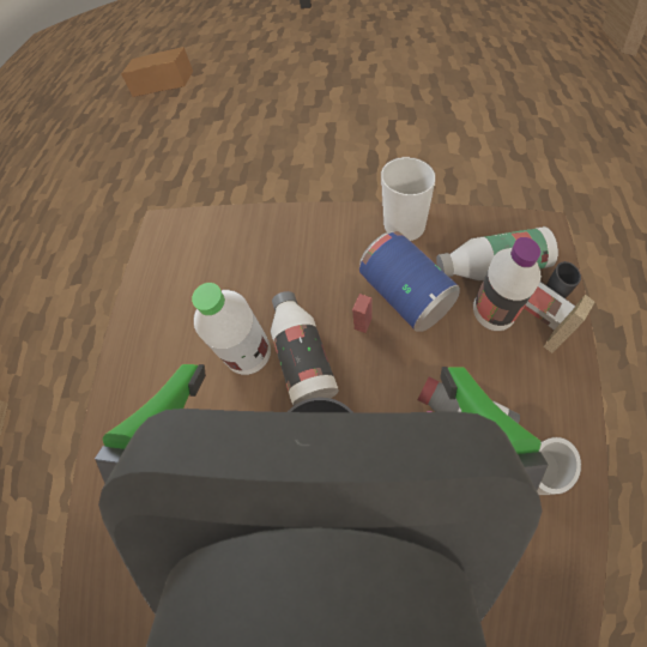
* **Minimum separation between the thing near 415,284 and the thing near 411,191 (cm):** 2
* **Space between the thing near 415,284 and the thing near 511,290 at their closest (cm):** 3
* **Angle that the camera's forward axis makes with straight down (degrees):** 26
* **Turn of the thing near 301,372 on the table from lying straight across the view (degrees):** 72
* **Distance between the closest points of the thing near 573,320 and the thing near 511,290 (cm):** 5
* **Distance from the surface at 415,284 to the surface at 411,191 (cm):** 17
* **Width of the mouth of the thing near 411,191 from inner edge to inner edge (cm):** 7
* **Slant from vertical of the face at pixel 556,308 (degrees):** 90
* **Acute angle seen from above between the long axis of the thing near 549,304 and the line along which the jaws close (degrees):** 40
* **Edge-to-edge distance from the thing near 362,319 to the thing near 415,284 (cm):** 2
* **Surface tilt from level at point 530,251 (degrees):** 0
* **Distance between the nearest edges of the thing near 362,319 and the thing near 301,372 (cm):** 4
